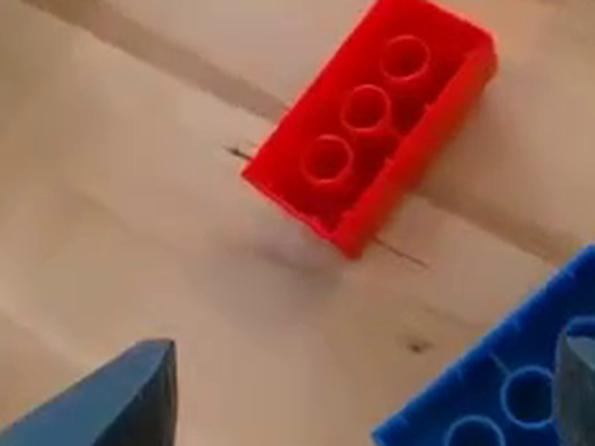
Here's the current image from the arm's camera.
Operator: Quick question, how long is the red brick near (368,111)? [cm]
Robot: Around 6.4 cm, longest side.
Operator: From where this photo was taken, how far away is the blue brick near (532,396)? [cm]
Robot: Depth: 17.9 cm.
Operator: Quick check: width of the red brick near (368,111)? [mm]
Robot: Approximately 36 mm.
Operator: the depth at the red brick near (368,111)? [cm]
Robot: Close to 20.9 cm.
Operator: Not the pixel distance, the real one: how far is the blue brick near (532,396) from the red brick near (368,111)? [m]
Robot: About 0.079 m.
